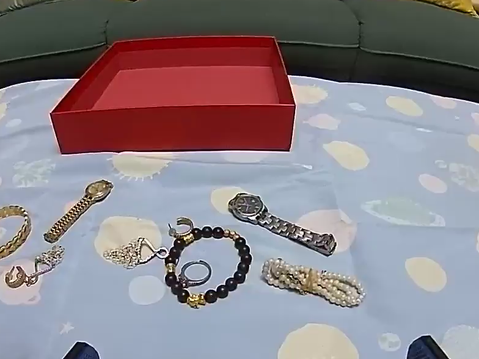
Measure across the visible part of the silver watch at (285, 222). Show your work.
True size ≈ 9.0 cm
Opposite edges: (230, 200), (336, 244)
Size in the image = √((336 - 230)² + (244 - 200)²) = 115 px
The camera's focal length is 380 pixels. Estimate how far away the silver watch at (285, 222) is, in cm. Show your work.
Distance from the camera = focal length × true size / size in the image = 380 × 9.0 / 115 = 29.7 cm
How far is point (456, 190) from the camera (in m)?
0.328
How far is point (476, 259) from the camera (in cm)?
26.5
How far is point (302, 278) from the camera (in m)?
0.240
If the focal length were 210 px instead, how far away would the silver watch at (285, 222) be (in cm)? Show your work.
Distance from the camera = focal length × true size / size in the image = 210 × 9.0 / 115 = 16.4 cm
